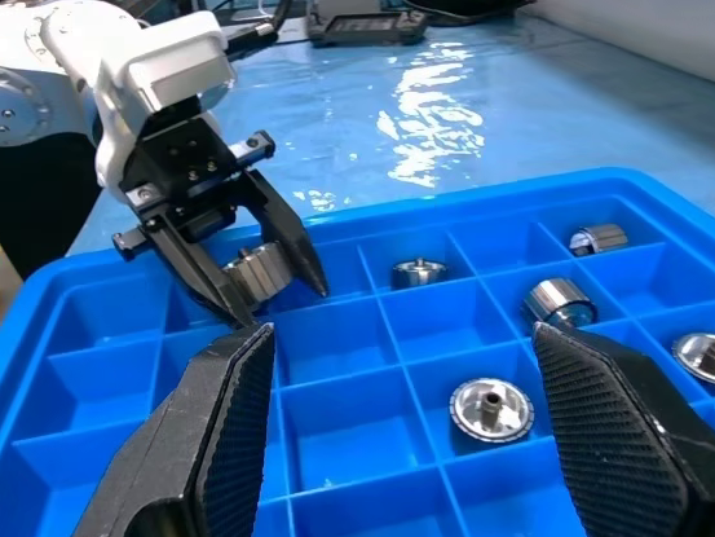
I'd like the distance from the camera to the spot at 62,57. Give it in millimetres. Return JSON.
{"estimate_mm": 253}

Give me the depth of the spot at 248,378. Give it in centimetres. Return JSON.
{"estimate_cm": 8.1}

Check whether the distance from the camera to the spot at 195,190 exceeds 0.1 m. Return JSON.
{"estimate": true}

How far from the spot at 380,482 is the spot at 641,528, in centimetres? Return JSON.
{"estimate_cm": 11.3}

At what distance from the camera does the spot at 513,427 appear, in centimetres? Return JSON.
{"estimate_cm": 19.6}

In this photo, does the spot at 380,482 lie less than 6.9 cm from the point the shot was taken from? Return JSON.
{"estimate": false}

